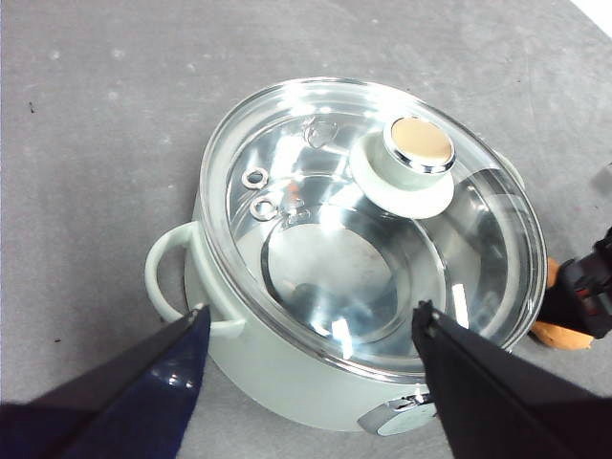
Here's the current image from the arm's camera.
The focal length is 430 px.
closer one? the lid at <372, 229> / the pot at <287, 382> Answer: Going with the pot.
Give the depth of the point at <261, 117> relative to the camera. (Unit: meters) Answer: I'd say 0.310 m.
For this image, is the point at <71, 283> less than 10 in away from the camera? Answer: no
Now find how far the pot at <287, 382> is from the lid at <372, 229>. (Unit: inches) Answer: My estimate is 7.7 in.
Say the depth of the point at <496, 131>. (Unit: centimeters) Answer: About 61.6 cm.
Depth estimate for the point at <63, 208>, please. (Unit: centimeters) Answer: The camera is 38.3 cm from the point at <63, 208>.
